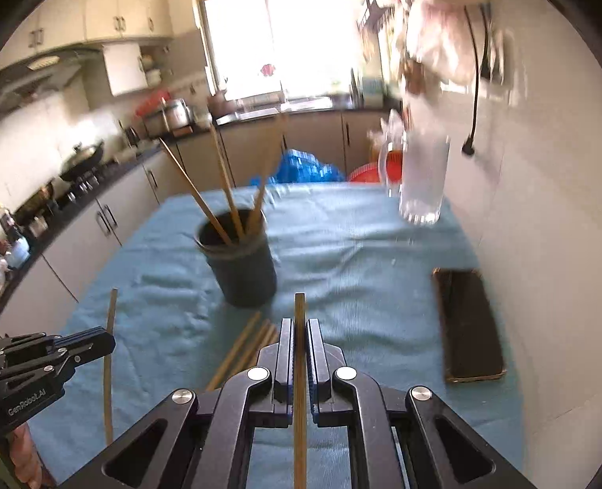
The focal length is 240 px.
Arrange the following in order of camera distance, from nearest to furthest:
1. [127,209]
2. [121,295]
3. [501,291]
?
[121,295]
[501,291]
[127,209]

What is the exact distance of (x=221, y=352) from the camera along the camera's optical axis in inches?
9.70

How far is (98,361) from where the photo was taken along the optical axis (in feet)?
0.750

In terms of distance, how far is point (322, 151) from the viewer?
1357 mm

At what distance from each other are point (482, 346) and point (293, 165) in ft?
2.744

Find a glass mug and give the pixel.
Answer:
[423, 179]

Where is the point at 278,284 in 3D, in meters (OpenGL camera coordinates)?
(-0.031, -0.053, -0.321)

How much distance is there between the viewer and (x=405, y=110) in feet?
3.367

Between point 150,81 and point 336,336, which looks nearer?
point 336,336

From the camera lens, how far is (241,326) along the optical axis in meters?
0.273

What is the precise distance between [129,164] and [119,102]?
859 mm

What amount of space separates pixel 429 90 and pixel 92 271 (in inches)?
62.81

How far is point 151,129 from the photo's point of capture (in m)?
1.319

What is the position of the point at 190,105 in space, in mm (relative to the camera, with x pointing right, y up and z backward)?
(-939, 1221, -1695)

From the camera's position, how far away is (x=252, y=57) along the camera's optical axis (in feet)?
4.973

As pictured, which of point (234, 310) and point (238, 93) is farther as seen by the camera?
point (238, 93)

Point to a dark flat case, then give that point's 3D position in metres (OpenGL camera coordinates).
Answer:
(470,325), at (0.197, -0.090, -0.219)

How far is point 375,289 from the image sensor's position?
0.964 ft

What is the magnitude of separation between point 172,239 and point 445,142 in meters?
0.533
